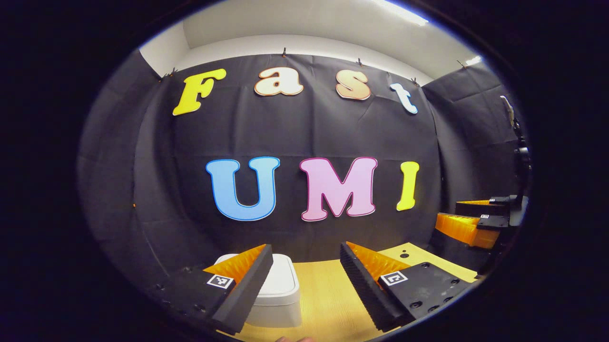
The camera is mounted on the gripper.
Input: Checking: how far is the spot at [206, 213] from my camera right now?
A. 64 centimeters B. 103 centimeters
Output: A
Input: If you measured straight from the spot at [431, 212] to the spot at [414, 99] with a ruler, what would you get?
A. 84 centimeters B. 55 centimeters C. 128 centimeters D. 194 centimeters
Output: A
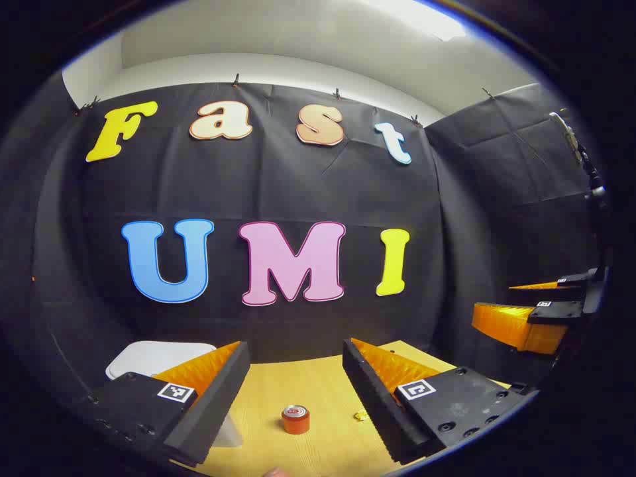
Input: Checking: how far is the spot at [352, 365] from my camera right now?
A. 18 centimeters B. 27 centimeters C. 12 centimeters D. 40 centimeters
Output: C
Input: If you measured straight from the spot at [339, 207] to the wooden desktop at pixel [295, 384] with a ruler, what would you get?
A. 76 centimeters B. 36 centimeters
Output: A
